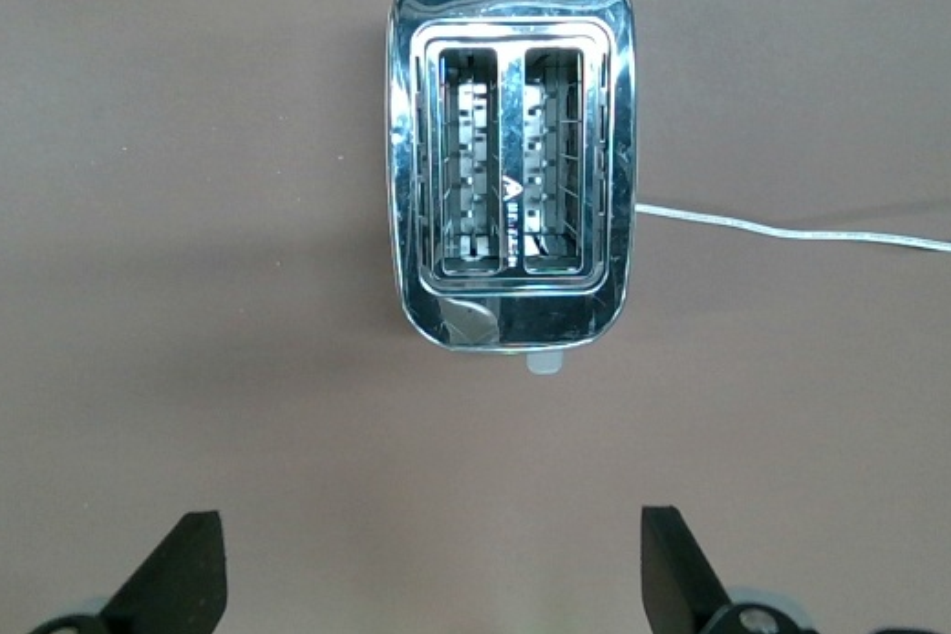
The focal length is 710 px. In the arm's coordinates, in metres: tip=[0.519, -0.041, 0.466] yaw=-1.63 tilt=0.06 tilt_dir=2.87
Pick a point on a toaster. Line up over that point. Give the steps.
Toaster: pixel (511, 227)
Where the gripper would land: (464, 273)
Offset right in the picture ≈ 0.030 m
Offset up in the picture ≈ 0.031 m
Picture right, in the arm's axes = (cos(yaw), sin(yaw)) = (cos(-1.63), sin(-1.63)) = (-0.059, -0.998)
Picture up, in the arm's axes = (-sin(yaw), cos(yaw)) = (0.998, -0.059)
Move = offset right * picture right + offset up * picture up = 0.030 * (-0.059, -0.998) + 0.031 * (0.998, -0.059) = (0.029, -0.032) m
Goal = tip + move = (0.519, -0.041) + (0.029, -0.032) = (0.548, -0.073) m
Length of the move = sqrt(0.029^2 + (-0.032)^2) = 0.043 m
Lined up before the move (within 0.02 m)? 0.043 >= 0.02, so no
